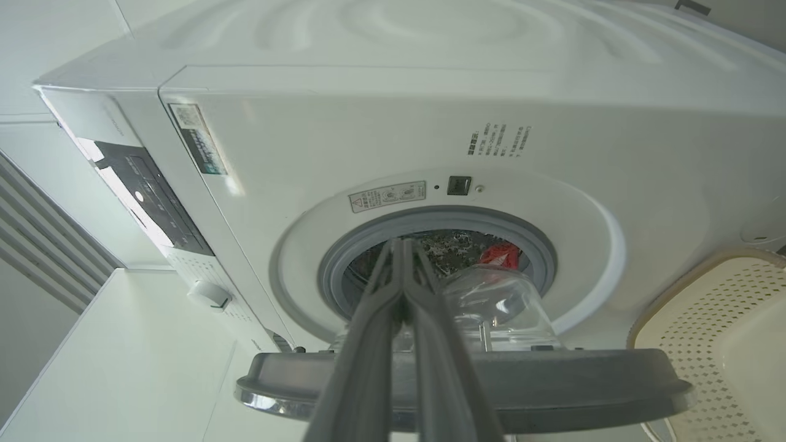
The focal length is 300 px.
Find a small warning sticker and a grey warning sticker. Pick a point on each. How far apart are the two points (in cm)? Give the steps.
Small warning sticker: at (405, 192), depth ≈ 29.7 cm
Grey warning sticker: at (489, 145), depth ≈ 24.0 cm
Offset across the image ≈ 7.2 cm
Depth offset = 29.7 - 24.0 = 5.7 cm
Straight-line distance = √(offset across the image² + depth offset²) = √(7.2² + 5.7²) = 9.2 cm
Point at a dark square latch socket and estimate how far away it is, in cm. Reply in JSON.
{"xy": [459, 183], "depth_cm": 29.1}
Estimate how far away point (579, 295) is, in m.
0.431
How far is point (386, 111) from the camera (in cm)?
22.2
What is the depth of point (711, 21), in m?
0.468
